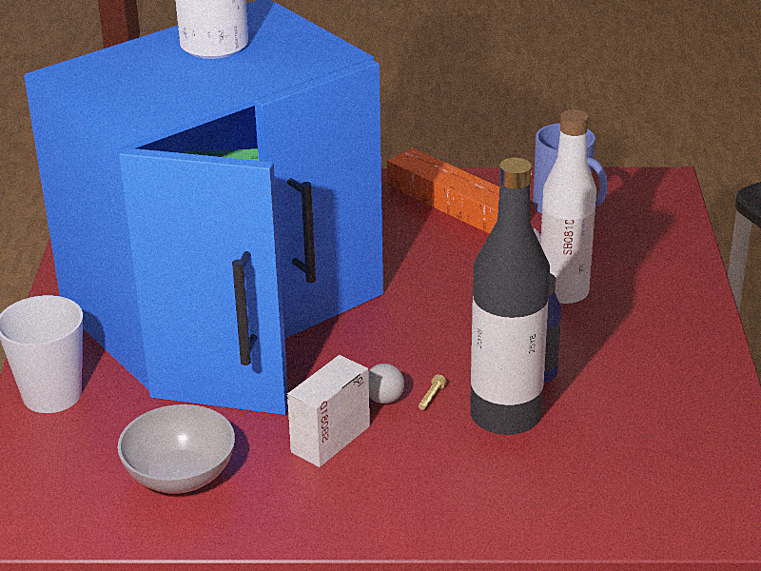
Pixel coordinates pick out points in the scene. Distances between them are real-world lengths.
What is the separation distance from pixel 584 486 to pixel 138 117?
58.2cm

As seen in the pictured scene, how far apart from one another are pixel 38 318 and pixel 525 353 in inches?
20.79

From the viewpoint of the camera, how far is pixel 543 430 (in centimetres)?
160.2

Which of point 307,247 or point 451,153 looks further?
point 451,153

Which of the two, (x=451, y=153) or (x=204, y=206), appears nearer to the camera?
(x=204, y=206)

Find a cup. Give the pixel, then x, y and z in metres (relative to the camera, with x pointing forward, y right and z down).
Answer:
[48, 363], at (1.591, -0.345, 0.081)

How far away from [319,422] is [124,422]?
0.232 m

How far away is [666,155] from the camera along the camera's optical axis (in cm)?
362.2

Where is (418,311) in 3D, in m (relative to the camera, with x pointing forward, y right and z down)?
(1.784, 0.044, 0.030)

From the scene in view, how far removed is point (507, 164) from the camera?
4.795 ft

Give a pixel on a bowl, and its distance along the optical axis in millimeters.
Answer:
(176, 447), 1579 millimeters

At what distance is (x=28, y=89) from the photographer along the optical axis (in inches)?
64.34

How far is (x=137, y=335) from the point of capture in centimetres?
163.8

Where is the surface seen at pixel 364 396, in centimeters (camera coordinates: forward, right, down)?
(158.2, -1.6, 11.4)

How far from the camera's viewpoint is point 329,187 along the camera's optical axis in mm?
1677

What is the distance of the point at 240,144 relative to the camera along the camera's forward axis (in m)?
1.857

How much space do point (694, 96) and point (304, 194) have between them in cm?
244.9

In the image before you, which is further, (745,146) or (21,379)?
(745,146)

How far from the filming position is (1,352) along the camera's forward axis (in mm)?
3017
